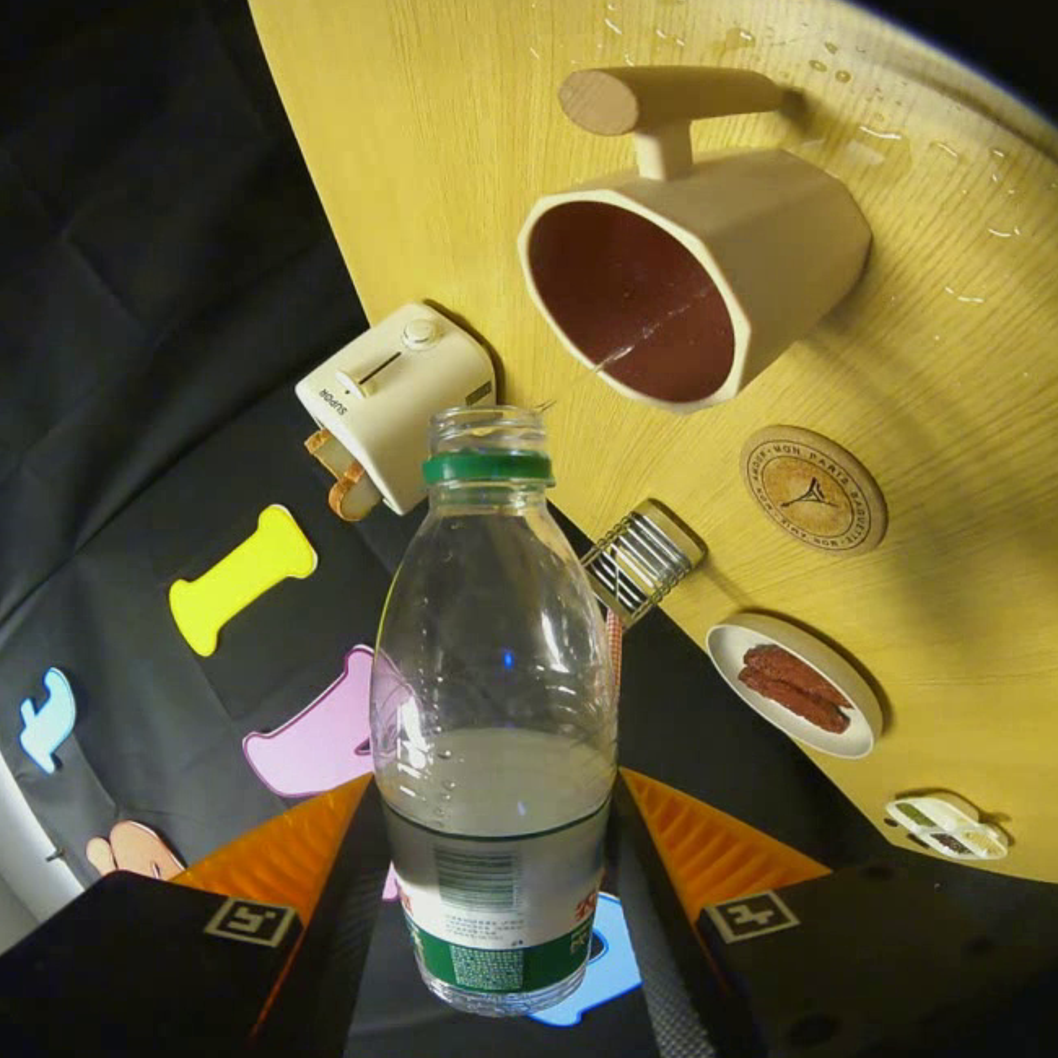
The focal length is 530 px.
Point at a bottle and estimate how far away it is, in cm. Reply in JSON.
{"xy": [487, 682], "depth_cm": 10.5}
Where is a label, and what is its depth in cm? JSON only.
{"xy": [495, 889], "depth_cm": 10.1}
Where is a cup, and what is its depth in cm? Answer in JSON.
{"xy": [690, 238], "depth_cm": 8.8}
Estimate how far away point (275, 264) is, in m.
0.722
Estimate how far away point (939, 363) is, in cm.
14.2
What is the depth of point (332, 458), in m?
0.492
